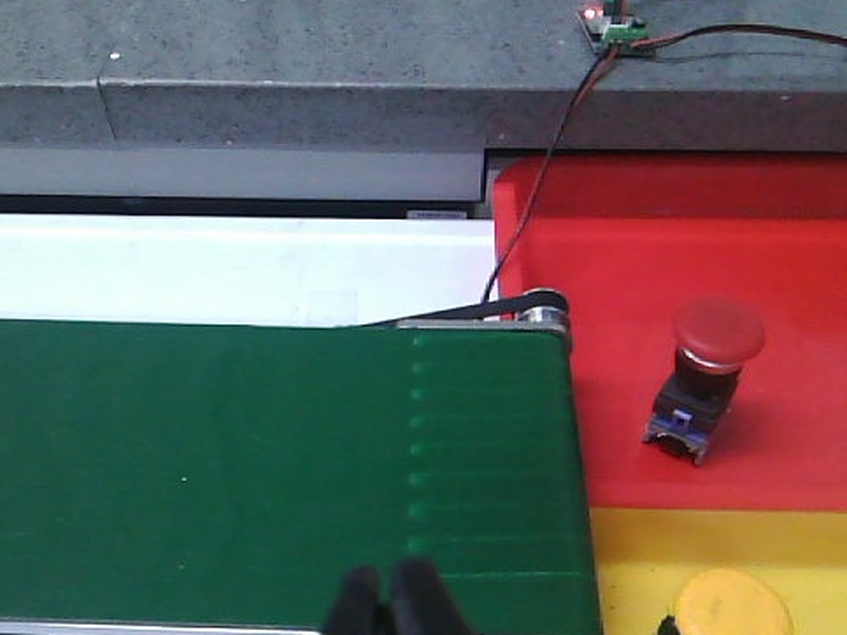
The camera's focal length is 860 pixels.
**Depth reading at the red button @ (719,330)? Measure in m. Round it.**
0.37m

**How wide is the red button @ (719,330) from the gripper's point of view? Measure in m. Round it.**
0.04m

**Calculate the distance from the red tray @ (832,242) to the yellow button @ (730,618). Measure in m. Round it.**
0.32m

